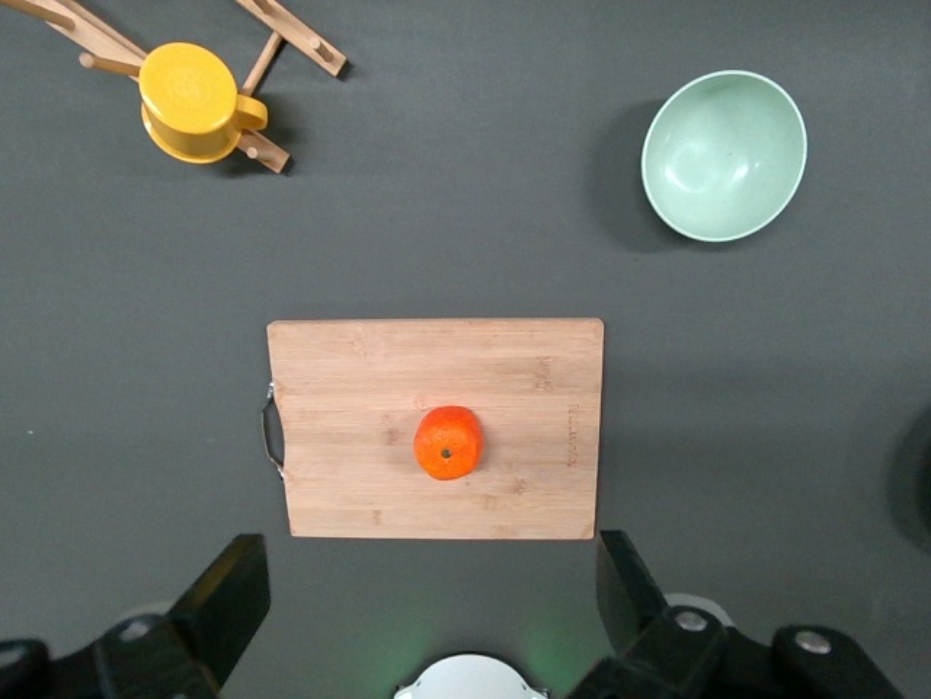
What lateral direction in this image must the cutting board at pixel <357, 382> travel to become aligned with the gripper?
Options: right | left
right
Straight-line from the fingertips, is the orange at pixel <447, 440> at most 620 mm away?
Options: Yes | No
Yes
